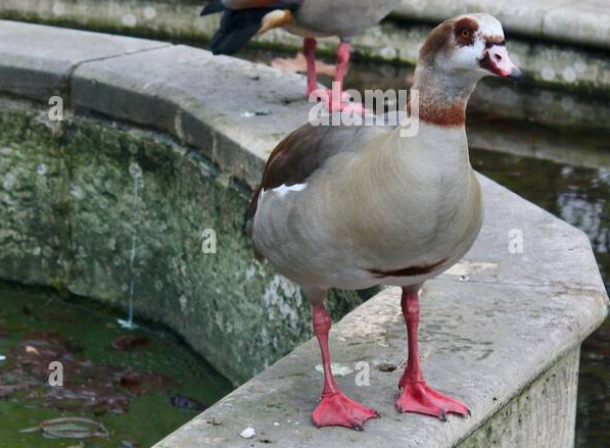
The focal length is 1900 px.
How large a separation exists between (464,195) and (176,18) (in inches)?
204

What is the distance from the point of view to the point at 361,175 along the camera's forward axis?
3833mm

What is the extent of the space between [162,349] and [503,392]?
193 cm

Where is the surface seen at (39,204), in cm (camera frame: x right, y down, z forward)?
(-85, -6, 611)

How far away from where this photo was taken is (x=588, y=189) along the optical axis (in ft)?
23.5

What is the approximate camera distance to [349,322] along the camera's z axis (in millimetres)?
4596

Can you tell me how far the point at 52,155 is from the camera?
6.02 meters

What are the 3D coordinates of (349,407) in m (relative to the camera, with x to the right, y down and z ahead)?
(0.09, 0.38, 3.98)

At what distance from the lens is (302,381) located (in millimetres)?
4208

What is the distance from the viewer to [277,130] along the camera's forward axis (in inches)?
217

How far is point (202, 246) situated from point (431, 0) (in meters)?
2.99

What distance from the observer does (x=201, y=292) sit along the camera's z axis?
575 centimetres

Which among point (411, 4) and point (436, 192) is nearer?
point (436, 192)

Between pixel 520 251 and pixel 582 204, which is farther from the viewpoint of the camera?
pixel 582 204

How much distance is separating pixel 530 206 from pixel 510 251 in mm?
325

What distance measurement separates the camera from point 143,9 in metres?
8.85

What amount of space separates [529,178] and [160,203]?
191 cm

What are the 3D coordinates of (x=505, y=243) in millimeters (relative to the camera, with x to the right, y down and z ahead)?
(511, 50, 4835)

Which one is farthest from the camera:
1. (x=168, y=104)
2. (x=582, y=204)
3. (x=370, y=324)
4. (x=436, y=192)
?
(x=582, y=204)

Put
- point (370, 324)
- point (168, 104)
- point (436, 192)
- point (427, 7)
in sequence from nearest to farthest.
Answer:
point (436, 192) < point (370, 324) < point (168, 104) < point (427, 7)

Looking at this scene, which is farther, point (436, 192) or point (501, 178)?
point (501, 178)

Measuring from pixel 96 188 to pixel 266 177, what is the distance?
190 centimetres

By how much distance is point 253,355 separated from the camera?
5.53 metres
